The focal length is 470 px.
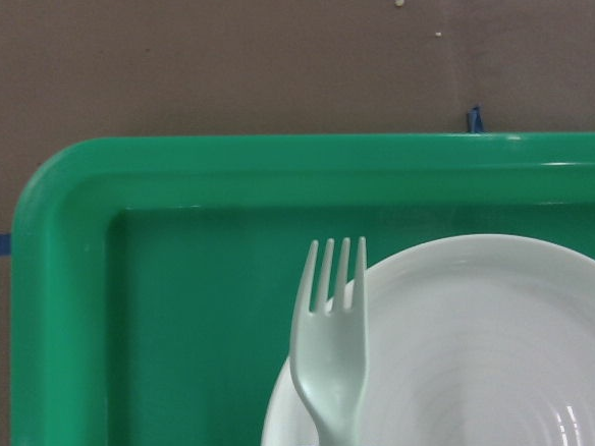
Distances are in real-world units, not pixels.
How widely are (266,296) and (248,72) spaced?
102 millimetres

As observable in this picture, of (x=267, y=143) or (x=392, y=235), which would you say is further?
(x=392, y=235)

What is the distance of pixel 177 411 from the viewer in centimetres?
20.0

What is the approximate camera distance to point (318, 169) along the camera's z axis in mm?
184

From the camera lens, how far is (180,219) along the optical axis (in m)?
0.206

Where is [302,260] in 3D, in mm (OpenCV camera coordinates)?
(2, 16, 206)

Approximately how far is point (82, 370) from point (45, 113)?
0.373 feet

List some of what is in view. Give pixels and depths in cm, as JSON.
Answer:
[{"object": "tray", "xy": [59, 281], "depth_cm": 17.7}, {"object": "fork", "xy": [330, 341], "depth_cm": 14.7}]

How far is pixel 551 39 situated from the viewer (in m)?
0.222

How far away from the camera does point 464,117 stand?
217mm

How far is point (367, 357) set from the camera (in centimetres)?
14.6

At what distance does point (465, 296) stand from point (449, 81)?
3.88 inches

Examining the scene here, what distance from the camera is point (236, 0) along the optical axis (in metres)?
0.220

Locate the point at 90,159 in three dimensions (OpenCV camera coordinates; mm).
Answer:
(-77, -24, 178)

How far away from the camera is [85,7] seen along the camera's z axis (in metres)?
0.218

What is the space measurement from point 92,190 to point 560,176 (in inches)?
7.40

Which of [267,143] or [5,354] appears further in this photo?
[5,354]
